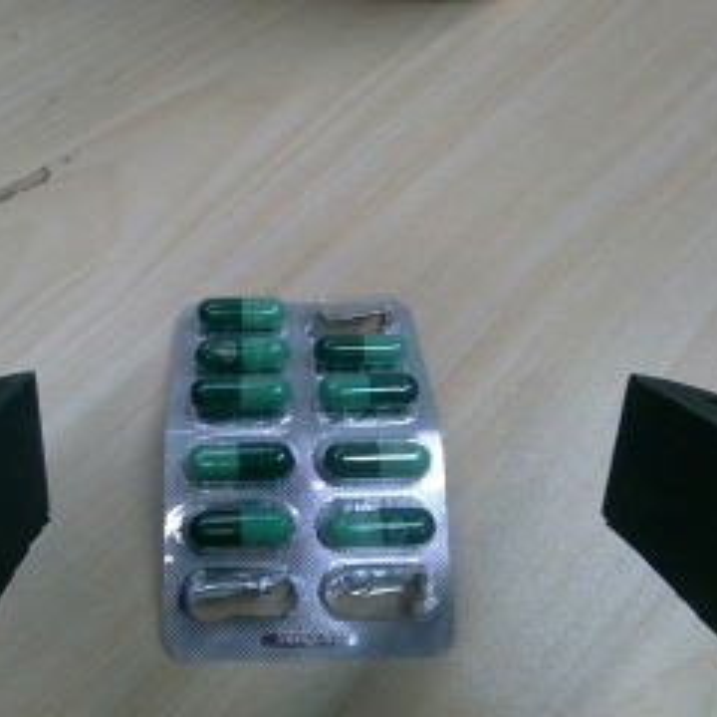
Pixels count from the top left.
Question: is the blister pack seen at (306, 518) thinner than 4 centimetres across
Reply YES or NO.
Answer: NO

Question: I want to know how far the blister pack seen at (306, 518) is from the camera. Measure in cm. Answer in a sentence.
Answer: Seen from the camera, the blister pack seen at (306, 518) lies at a depth of 13.5 centimetres.

